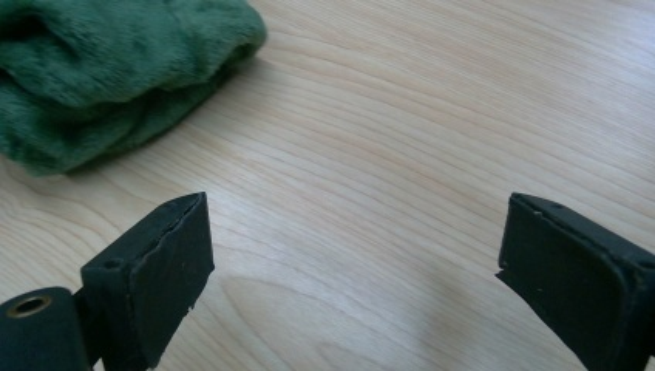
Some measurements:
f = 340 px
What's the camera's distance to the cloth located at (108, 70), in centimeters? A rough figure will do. Somewhere near 11 cm.
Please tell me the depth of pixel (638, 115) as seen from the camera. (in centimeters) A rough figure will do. 16 cm, roughly.
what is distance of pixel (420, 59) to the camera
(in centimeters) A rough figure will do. It's 18 cm away.
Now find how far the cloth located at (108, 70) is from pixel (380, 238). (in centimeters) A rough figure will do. My estimate is 11 cm.
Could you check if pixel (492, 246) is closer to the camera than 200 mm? yep
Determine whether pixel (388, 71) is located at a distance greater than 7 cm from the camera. yep
